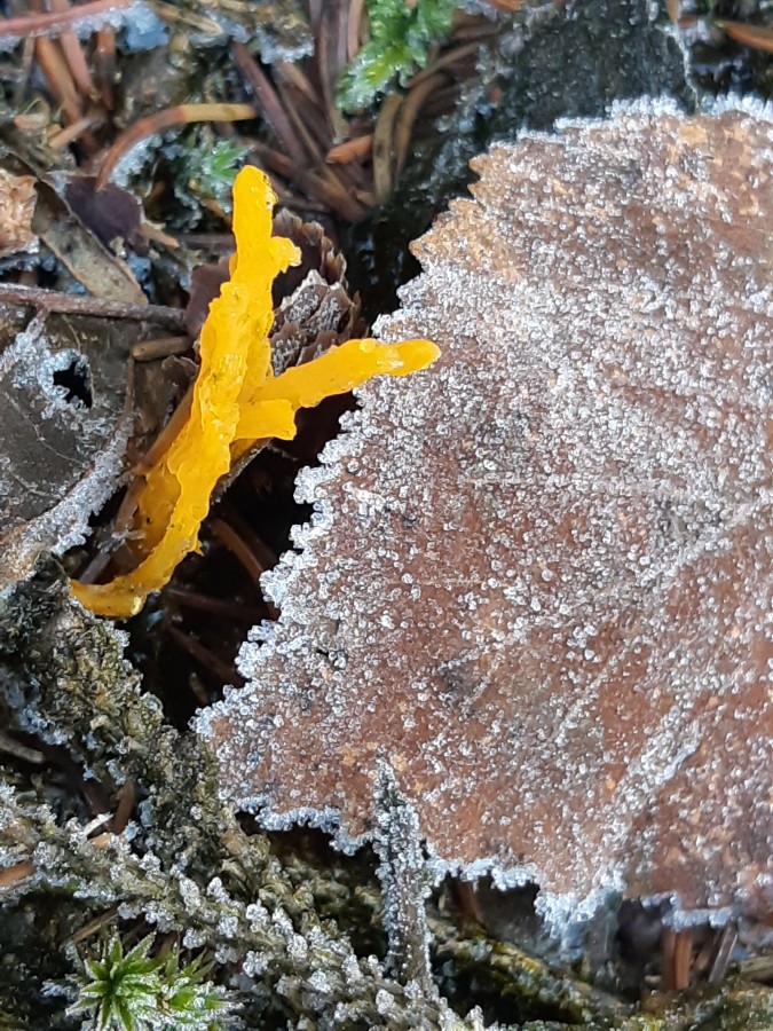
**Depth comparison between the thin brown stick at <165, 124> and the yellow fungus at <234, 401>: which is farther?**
the thin brown stick

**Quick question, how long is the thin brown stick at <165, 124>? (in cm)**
roughly 1.4 cm

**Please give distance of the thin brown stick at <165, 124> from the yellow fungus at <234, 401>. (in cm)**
roughly 3.5 cm

